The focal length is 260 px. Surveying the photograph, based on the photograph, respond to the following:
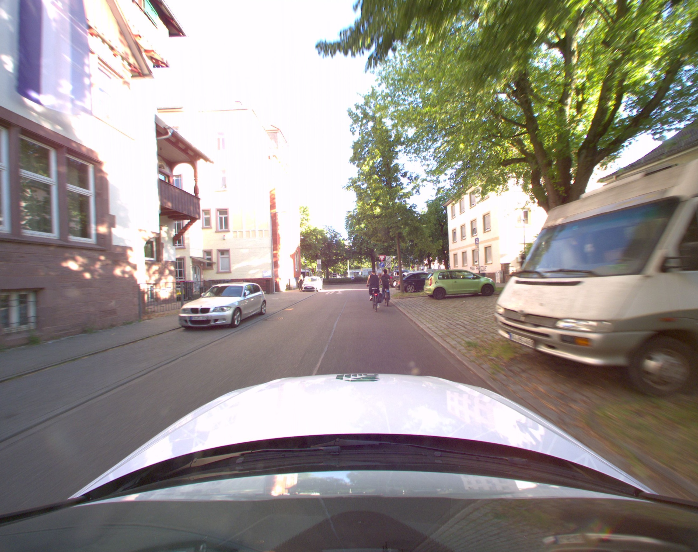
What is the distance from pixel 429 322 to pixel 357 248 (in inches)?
1442

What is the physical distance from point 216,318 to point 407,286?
524 inches

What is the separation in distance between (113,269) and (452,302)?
495 inches

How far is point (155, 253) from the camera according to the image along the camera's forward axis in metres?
14.8

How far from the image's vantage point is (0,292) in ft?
18.6

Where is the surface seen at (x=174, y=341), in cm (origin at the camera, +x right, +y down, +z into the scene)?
(-468, 173, 681)

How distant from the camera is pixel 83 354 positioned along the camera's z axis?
5.62 meters

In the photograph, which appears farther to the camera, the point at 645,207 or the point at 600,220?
the point at 600,220

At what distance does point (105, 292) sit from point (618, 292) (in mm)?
11682

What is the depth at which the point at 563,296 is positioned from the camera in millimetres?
3270

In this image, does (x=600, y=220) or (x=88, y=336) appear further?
(x=88, y=336)

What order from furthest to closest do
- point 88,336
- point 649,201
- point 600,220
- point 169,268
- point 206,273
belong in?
point 206,273 > point 169,268 > point 88,336 > point 600,220 > point 649,201

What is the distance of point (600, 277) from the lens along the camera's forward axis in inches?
119

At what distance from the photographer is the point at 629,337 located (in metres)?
2.78

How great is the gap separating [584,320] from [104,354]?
8.78 meters

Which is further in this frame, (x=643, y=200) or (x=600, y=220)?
(x=600, y=220)

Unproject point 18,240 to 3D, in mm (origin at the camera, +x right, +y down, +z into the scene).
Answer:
(-7686, -780, 5980)

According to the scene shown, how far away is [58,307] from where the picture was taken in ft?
22.0

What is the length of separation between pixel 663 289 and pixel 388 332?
16.3ft

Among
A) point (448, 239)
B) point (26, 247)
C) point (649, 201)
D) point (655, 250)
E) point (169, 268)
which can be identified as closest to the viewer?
point (655, 250)

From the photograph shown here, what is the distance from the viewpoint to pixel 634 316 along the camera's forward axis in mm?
2782

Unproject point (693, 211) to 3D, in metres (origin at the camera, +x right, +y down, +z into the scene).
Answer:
(3.64, -0.67, 2.80)

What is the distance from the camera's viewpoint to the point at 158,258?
14.8 m
